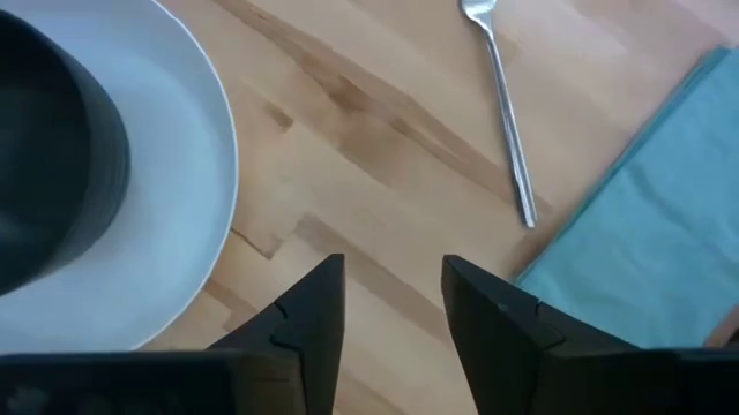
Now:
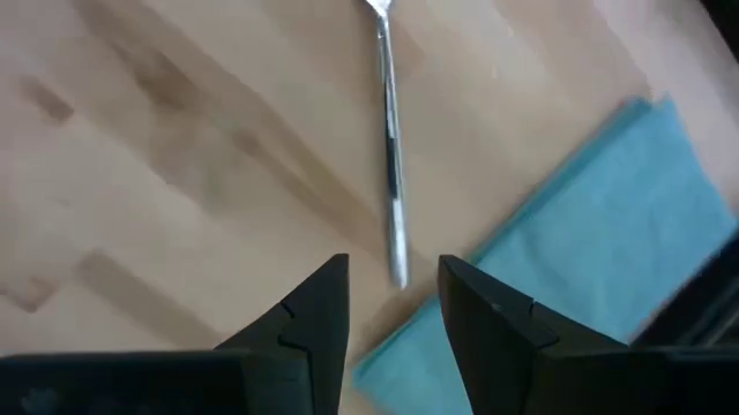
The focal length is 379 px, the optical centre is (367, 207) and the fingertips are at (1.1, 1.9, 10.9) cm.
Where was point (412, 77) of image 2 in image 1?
[513, 63]
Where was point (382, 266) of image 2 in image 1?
[513, 212]
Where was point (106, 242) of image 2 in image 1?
[313, 206]
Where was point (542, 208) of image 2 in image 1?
[640, 149]
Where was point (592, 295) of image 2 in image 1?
[714, 222]
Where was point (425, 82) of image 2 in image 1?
[525, 68]
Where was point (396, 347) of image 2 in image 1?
[534, 274]
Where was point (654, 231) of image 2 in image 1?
out of view
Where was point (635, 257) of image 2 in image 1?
out of view
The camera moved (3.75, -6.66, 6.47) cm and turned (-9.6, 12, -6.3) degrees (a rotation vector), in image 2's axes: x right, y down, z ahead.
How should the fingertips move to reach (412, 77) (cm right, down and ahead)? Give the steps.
In image 1: (513, 63)
Lens distortion: small
Without the rotation = (513, 63) rotated by (9.6, -12, 6.3) degrees = (453, 10)
Parallax in y = 10 - 77 = -67 px
Pixels from centre = 10 - 207 = -197 px
Depth = (focal length · move down - pixels from centre · move ahead) / parallax = (379 · (-6.66) - (-197) · 6.47) / (-67) = (-2524.14 - (-1274.59)) / (-67) = -1249.55 / (-67) = 18.6 cm
Right of the camera = (x - centre x) · depth / focal length = (412 - 367) · 18.6 / 379 = 2.2 cm
Down from the camera = (y - centre y) · depth / focal length = (77 - 207) · 18.6 / 379 = -6.4 cm
From the fingertips = (right, down, depth) - fingertips = (2.2, -6.4, 18.6) - (1.1, 1.9, 10.9) = (1.1, -8.3, 7.7) cm
If I closed now, would that point be between the fingertips? no
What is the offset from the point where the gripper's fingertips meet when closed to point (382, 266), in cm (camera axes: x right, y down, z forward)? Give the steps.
In image 1: (513, 212)
Lens distortion: small
Without the rotation = (513, 212) rotated by (9.6, -12, 6.3) degrees = (430, 161)
Parallax in y = 161 - 266 = -105 px
Pixels from centre = 161 - 207 = -46 px
Depth = (focal length · move down - pixels from centre · move ahead) / parallax = (379 · (-6.66) - (-46) · 6.47) / (-105) = (-2524.14 - (-297.62)) / (-105) = -2226.52 / (-105) = 21.2 cm
Right of the camera = (x - centre x) · depth / focal length = (382 - 367) · 21.2 / 379 = 0.8 cm
Down from the camera = (y - centre y) · depth / focal length = (266 - 207) · 21.2 / 379 = 3.3 cm
From the fingertips = (right, down, depth) - fingertips = (0.8, 3.3, 21.2) - (1.1, 1.9, 10.9) = (-0.3, 1.4, 10.3) cm
If I closed now, would that point be between the fingertips? no
